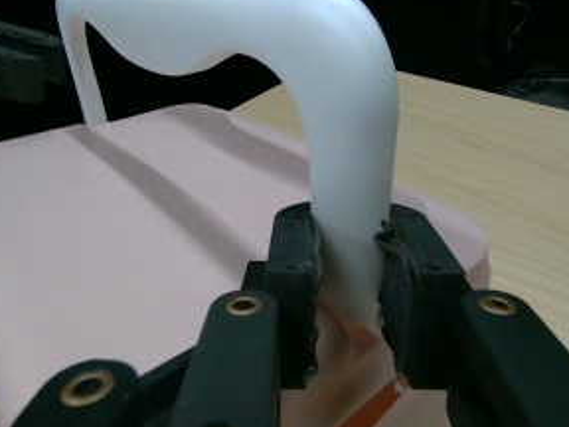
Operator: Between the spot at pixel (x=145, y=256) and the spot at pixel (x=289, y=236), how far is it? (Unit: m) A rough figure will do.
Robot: approx. 0.07 meters
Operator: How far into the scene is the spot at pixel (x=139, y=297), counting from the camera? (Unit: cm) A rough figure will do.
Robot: approx. 12 centimeters
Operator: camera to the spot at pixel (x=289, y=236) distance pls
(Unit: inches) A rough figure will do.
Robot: approx. 3 inches
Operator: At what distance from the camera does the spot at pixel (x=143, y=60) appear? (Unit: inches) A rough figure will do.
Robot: approx. 6 inches
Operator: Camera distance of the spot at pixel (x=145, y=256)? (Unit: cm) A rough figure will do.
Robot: approx. 14 centimeters
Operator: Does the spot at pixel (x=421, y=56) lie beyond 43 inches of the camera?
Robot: yes
